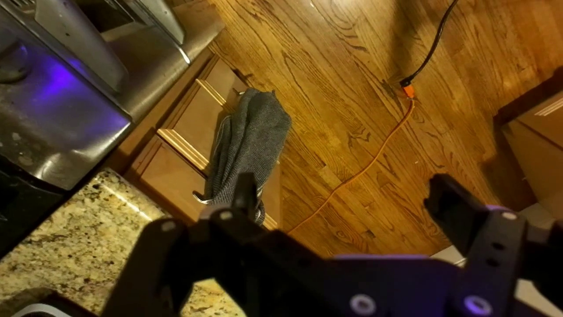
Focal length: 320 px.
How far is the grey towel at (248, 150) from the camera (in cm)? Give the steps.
Physical size ≈ 13.4 cm
Edge pixels: (215, 139), (276, 161)
Apparent size = √((276 - 215)² + (161 - 139)²) = 65 px
Depth = focal length · physical size / apparent size = 320 · 13.4 / 65 = 66.0 cm
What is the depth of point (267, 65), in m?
1.19
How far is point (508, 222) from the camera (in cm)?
11.2
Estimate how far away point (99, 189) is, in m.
0.36
